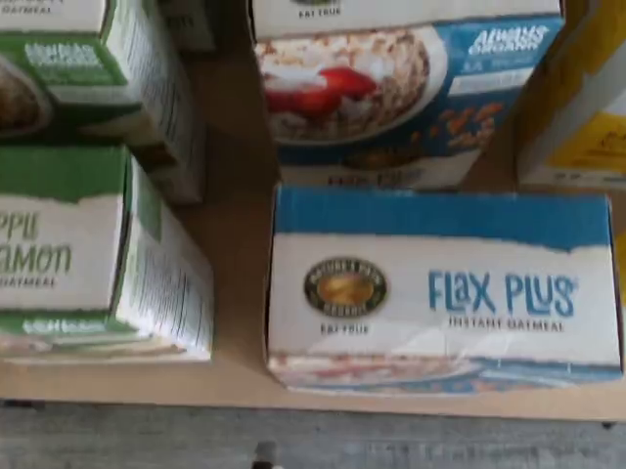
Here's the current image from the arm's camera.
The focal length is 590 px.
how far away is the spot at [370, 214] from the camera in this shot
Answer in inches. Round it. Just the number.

9

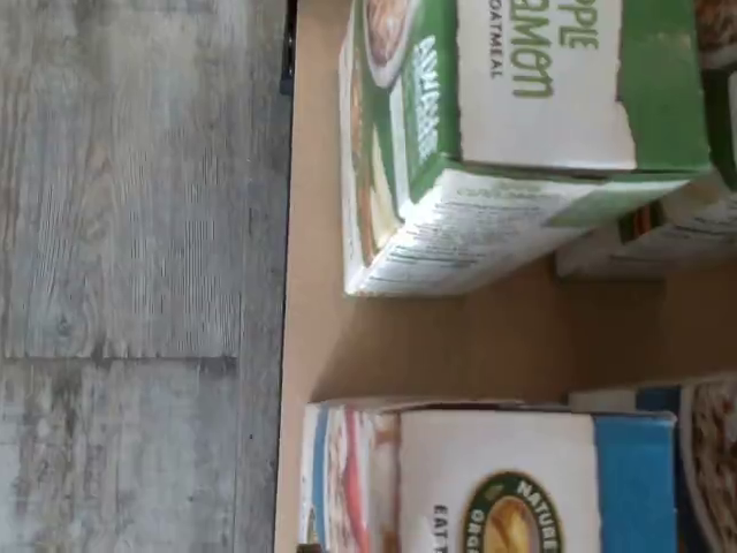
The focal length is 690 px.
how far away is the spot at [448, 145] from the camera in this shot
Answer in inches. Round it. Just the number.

6

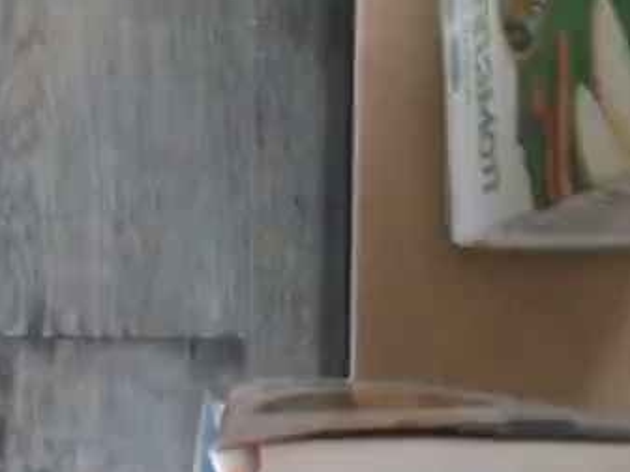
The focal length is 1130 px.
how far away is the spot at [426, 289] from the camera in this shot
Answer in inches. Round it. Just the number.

14

